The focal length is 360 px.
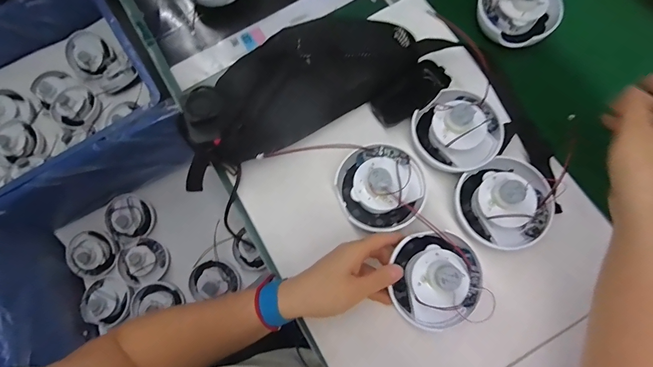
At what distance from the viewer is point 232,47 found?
0.553 meters

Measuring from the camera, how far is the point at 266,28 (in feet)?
1.800

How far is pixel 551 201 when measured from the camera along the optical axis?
41.8 cm

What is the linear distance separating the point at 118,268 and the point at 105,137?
0.307 metres

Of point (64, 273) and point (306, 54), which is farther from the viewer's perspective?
point (64, 273)

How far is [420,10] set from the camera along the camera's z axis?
53.8 centimetres

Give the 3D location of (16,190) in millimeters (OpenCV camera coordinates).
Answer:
(-591, 13, 689)

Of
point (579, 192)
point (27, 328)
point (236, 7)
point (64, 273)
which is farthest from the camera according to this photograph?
point (64, 273)

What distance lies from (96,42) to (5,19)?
178 millimetres

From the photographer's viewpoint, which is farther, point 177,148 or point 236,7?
point 177,148

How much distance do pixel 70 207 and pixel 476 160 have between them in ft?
2.689

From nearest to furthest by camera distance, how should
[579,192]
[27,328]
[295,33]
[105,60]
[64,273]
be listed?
[579,192] → [295,33] → [27,328] → [64,273] → [105,60]

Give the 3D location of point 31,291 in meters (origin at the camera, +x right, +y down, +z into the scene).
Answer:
(-0.572, 0.211, 0.703)

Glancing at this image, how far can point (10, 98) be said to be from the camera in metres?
0.910

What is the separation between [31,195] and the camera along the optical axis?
2.264ft

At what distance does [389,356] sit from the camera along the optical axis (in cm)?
45.0

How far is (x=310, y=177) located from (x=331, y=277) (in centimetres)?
14.8

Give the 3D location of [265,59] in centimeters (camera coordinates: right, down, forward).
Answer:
(-8.2, -16.6, 48.3)

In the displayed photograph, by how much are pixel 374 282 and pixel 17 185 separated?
0.726 metres

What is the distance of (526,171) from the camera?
0.427 meters

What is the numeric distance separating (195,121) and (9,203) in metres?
0.502

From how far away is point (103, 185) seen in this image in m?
0.787
